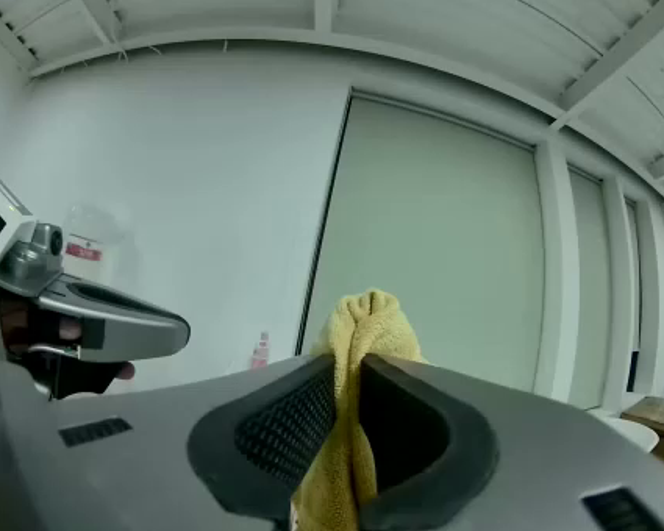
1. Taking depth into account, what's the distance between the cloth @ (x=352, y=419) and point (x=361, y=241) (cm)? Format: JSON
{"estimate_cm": 123.2}
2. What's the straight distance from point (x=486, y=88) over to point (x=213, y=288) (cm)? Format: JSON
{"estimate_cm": 226.3}
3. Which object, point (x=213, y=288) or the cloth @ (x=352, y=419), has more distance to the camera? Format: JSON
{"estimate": "point (x=213, y=288)"}
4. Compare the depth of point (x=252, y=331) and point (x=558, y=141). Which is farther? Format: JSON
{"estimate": "point (x=558, y=141)"}
